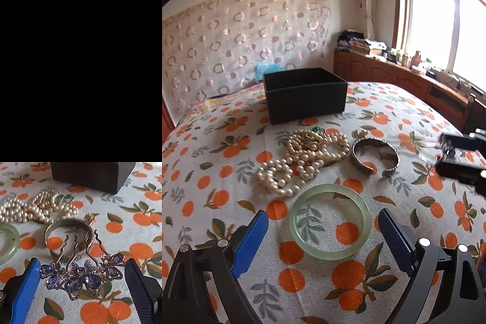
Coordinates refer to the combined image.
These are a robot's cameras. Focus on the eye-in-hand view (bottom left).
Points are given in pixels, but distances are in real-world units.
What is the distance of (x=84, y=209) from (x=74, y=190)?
0.183 feet

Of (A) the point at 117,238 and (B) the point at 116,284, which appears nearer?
(B) the point at 116,284

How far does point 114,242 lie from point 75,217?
67 millimetres

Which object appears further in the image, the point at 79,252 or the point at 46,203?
the point at 46,203

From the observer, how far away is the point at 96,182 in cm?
26.1

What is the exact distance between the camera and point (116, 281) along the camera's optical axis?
0.165 metres

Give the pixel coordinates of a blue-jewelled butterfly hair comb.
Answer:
(82, 275)

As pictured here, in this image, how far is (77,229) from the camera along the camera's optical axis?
0.216 m

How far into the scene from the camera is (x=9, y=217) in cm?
23.9

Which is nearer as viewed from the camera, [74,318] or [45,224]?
[74,318]

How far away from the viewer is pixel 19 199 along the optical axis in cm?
27.2

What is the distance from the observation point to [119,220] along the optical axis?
0.223 meters

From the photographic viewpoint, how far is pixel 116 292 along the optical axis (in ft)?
0.519

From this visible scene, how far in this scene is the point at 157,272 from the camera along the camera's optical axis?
6.59 inches

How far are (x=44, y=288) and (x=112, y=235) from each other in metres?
0.103

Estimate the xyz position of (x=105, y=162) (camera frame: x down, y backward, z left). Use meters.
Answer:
(-0.116, -0.227, -0.036)

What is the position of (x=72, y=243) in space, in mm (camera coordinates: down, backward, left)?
(0, -202, 10)

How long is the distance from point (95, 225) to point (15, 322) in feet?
0.564
